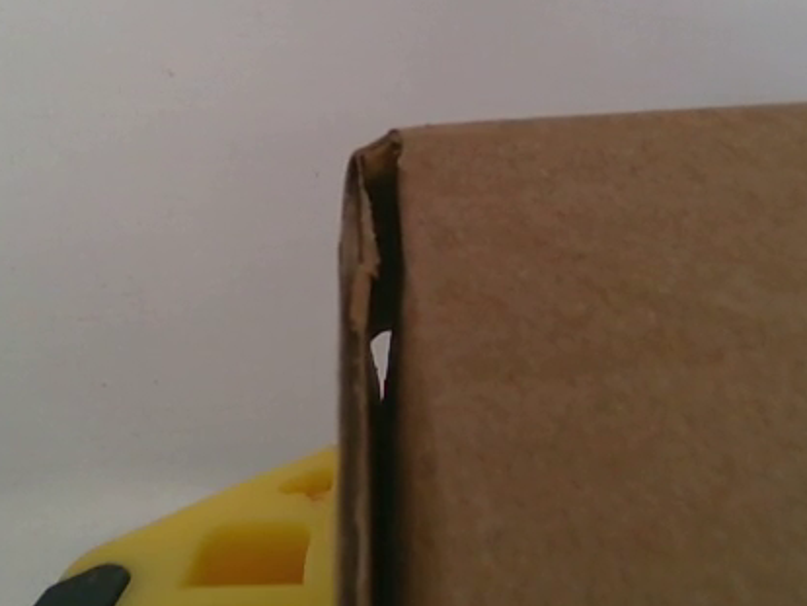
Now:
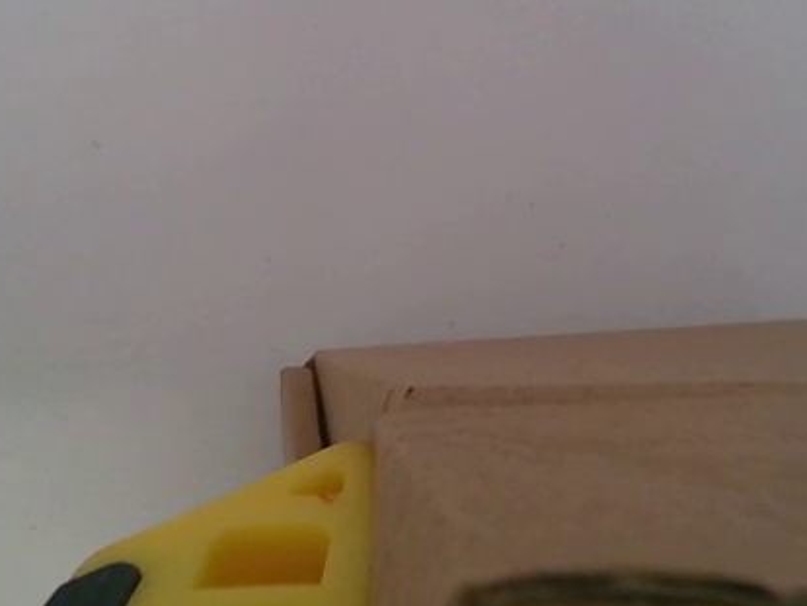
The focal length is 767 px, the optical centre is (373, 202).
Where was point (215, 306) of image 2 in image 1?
[264, 217]
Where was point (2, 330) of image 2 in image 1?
[77, 224]
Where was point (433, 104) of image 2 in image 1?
[460, 64]
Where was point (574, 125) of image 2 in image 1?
[583, 90]
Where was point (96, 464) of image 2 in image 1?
[154, 344]
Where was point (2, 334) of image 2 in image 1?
[77, 227]
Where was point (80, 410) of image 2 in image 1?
[142, 296]
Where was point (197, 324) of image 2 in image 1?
[249, 231]
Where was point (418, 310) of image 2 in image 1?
hidden
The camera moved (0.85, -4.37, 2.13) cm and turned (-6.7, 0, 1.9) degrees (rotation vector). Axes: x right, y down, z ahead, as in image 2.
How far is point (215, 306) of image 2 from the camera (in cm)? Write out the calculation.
Same point in image 1: (264, 217)
Lens distortion: small
Without the rotation = (264, 217) rotated by (6.7, 0, -1.9) degrees = (263, 131)
Parallax in y = 131 - 306 = -175 px
Pixels from centre = 131 - 202 = -71 px
Depth = (focal length * move down - pixels from centre * move ahead) / parallax = (767 * (-4.37) - (-71) * 2.13) / (-175) = (-3351.79 - (-151.23)) / (-175) = -3200.56 / (-175) = 18.3 cm
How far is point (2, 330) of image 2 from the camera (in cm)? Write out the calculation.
Same point in image 1: (77, 224)
Lens distortion: small
Without the rotation = (77, 224) rotated by (6.7, 0, -1.9) degrees = (76, 144)
Parallax in y = 144 - 330 = -186 px
Pixels from centre = 144 - 202 = -58 px
Depth = (focal length * move down - pixels from centre * move ahead) / parallax = (767 * (-4.37) - (-58) * 2.13) / (-186) = (-3351.79 - (-123.54)) / (-186) = -3228.25 / (-186) = 17.4 cm
